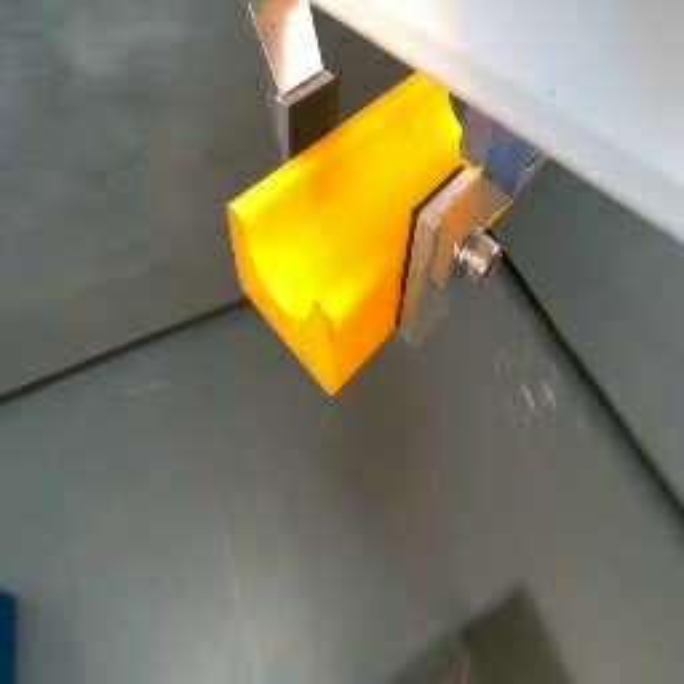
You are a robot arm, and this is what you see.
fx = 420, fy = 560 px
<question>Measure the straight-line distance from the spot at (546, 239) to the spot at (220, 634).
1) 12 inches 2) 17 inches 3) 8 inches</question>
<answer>1</answer>
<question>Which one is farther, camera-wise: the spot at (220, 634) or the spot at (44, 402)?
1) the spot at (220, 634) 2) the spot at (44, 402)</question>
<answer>2</answer>
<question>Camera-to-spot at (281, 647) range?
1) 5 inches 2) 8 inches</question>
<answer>2</answer>
